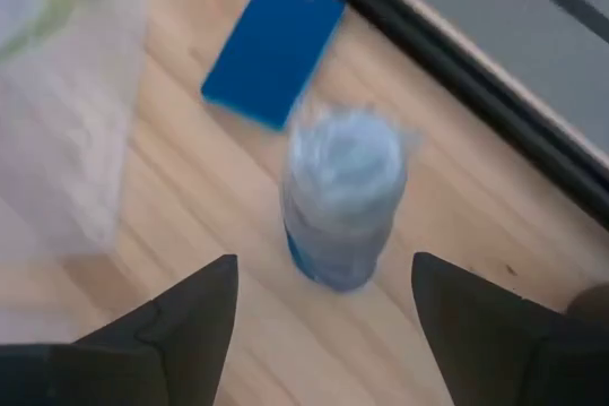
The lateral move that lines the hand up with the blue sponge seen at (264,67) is 3 cm left.
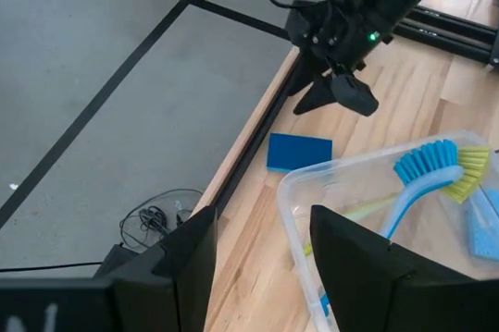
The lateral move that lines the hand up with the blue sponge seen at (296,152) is 8 cm right.
